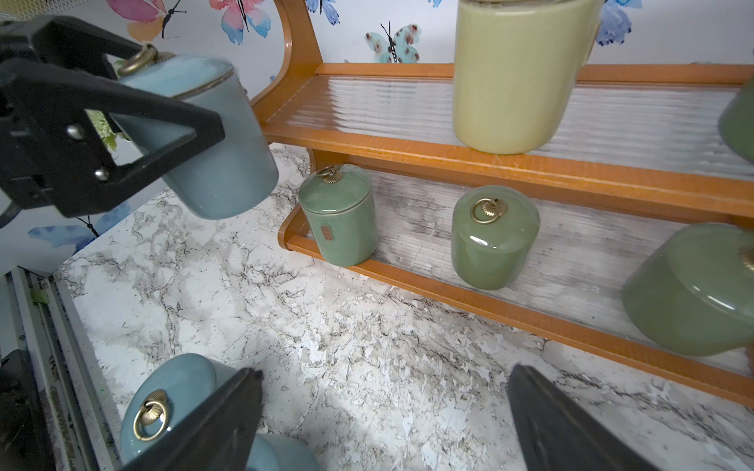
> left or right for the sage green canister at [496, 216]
right
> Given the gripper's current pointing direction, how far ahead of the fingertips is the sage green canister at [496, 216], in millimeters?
147
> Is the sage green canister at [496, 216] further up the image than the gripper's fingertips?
yes
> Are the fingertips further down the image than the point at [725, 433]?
no
